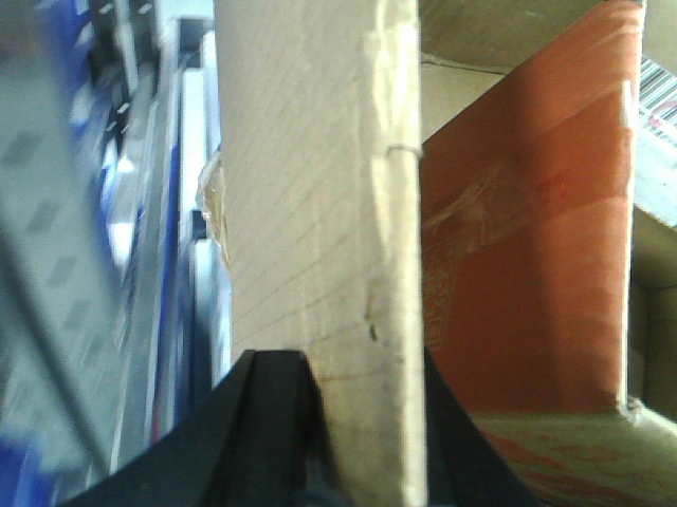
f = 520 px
Operator: Looking at this photo, what's the depth of pixel 483,88? No need to be exact.
Robot: 33 cm.
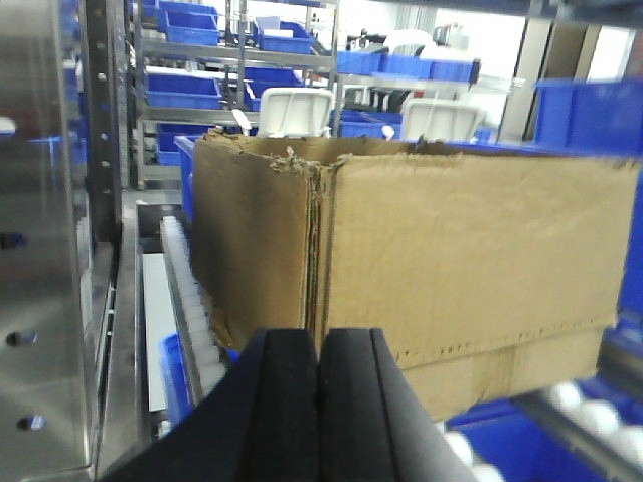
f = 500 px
Operator: Looking at this photo, what's the depth of pixel 97,214? No need to be exact.
Robot: 78 cm.
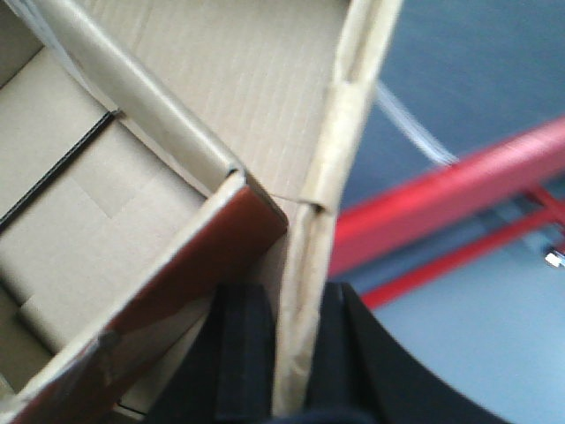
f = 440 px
Operator: Looking at this photo, what's the depth of pixel 334,102? No need to be exact.
Robot: 9 cm.
